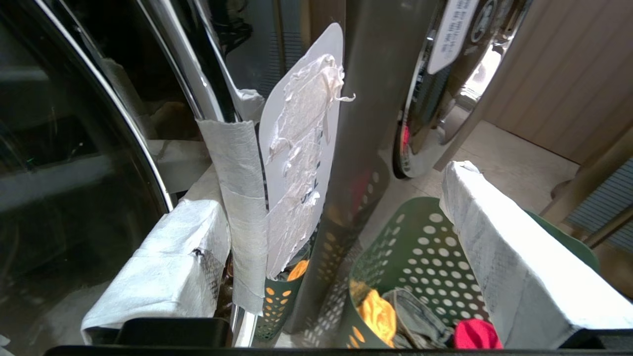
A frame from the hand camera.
For this image, determine the depth of the basket at (421, 247). Tell me briefly. The range from the camera to the basket at (421, 247) is 52.5 centimetres.
The basket at (421, 247) is how far from point (454, 265)? Tell me briefly. The straight-line distance between point (454, 265) and the basket at (421, 247) is 5.8 centimetres.
What's the distance from my viewpoint to point (390, 253)? Tell me briefly. Point (390, 253) sits 56.3 centimetres from the camera.
From where this photo was taken, how far away is point (454, 265)? Tell me briefly. In this image, the depth of point (454, 265) is roughly 51.1 centimetres.
